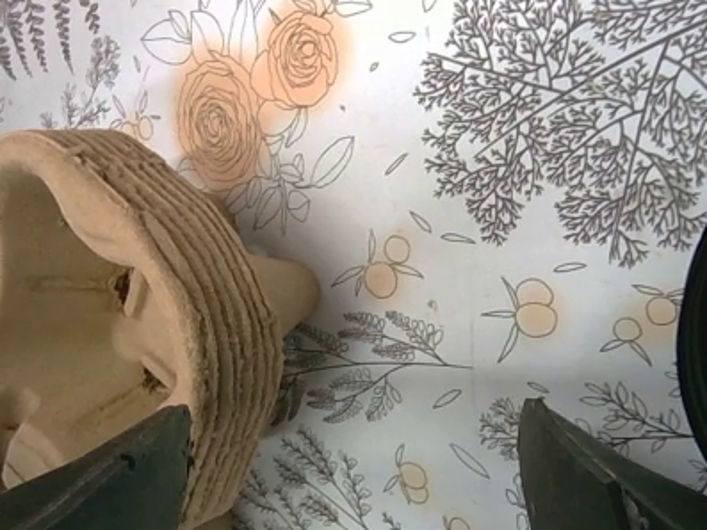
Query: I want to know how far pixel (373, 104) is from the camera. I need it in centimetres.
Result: Roughly 19.3 cm.
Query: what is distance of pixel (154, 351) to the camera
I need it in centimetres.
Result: Roughly 22.4 cm from the viewpoint.
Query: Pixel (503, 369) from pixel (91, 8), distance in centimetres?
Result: About 19.6 cm apart.
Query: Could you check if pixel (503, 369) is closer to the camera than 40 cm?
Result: yes
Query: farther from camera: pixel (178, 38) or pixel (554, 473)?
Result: My answer is pixel (178, 38).
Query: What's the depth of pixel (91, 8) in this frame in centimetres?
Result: Roughly 26.1 cm from the viewpoint.
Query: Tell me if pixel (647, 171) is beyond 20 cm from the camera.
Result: no
